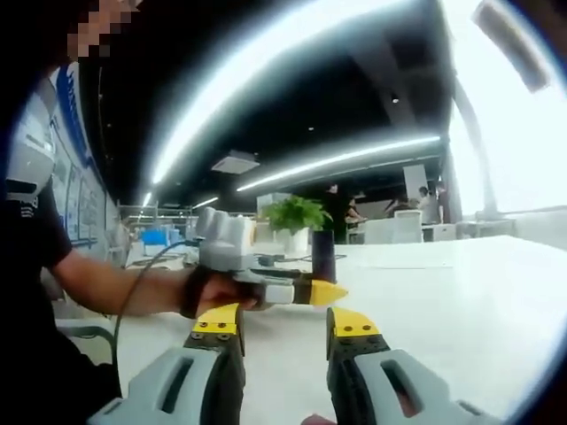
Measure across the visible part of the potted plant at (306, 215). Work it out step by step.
Real span ≈ 28.7 cm
Endpoints: (278, 234), (322, 206)
Apparent span = √((322 - 278)² + (234 - 206)²) = 52 px
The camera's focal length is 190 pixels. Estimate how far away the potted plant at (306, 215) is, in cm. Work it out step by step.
Depth = focal length × real span / apparent span = 190 × 28.7 / 52 = 104.9 cm
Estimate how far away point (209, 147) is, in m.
3.299
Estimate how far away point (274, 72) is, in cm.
178.2
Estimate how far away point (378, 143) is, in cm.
348.5
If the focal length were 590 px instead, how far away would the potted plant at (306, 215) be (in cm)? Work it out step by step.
Depth = focal length × real span / apparent span = 590 × 28.7 / 52 = 325.6 cm
